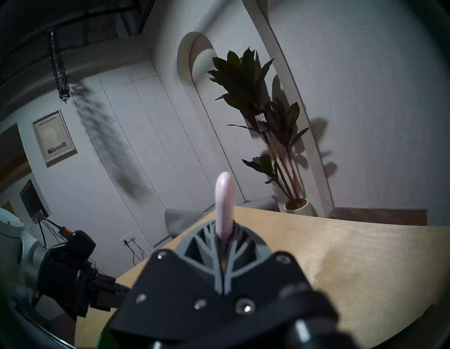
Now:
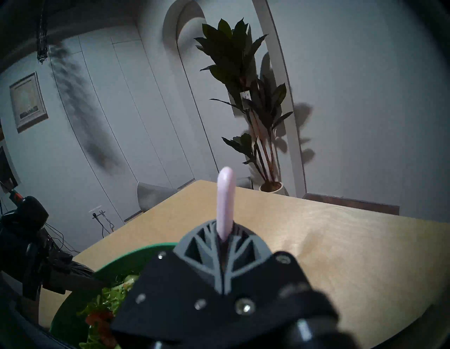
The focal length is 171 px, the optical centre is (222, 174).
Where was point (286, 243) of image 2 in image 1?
[307, 262]
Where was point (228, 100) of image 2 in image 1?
[244, 124]
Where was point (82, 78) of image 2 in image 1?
[106, 115]
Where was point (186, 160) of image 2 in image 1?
[209, 183]
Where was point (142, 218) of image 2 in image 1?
[171, 243]
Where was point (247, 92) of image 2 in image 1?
[262, 115]
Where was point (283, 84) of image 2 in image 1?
[296, 103]
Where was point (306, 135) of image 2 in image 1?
[325, 148]
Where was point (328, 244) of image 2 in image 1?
[346, 260]
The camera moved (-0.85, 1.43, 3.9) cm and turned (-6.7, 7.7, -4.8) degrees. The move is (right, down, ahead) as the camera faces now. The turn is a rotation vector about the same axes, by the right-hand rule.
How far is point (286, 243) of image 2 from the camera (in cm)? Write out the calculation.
Match in image 1: (307, 262)
Lens distortion: too large to triangulate
Depth by eye ≈ 26.2 cm
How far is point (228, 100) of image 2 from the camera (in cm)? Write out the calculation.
Match in image 1: (244, 124)
Lens distortion: small
Corrected for the turn = (244, 124) rotated by (6.7, -7.7, 4.8) degrees = (226, 103)
Parallax in y = 103 - 100 = 3 px, too small to triangulate
Depth by eye ≈ 178.9 cm
